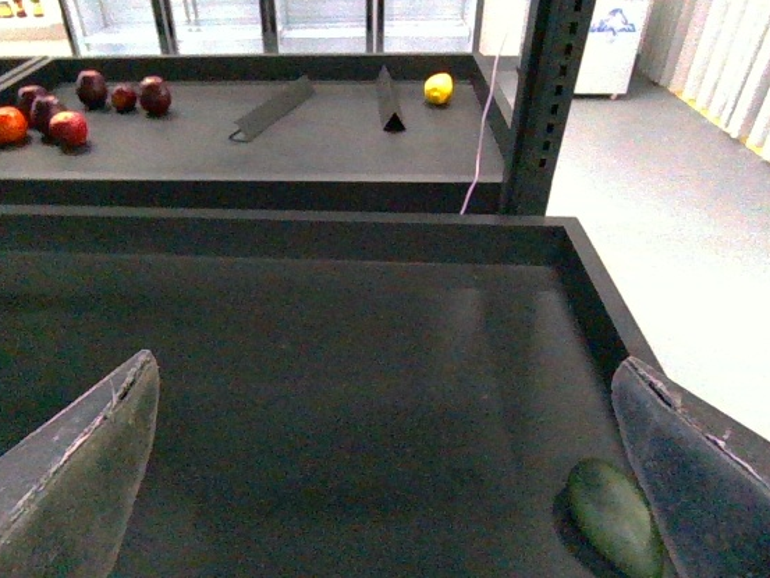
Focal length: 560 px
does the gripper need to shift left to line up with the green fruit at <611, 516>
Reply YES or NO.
NO.
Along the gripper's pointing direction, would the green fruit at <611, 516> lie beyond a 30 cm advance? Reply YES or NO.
NO.
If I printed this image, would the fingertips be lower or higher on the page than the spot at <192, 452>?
Higher.
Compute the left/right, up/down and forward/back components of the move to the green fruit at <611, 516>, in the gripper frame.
21.1 cm to the right / 33.9 cm down / 20.2 cm forward.
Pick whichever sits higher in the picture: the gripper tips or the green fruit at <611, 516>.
The gripper tips.
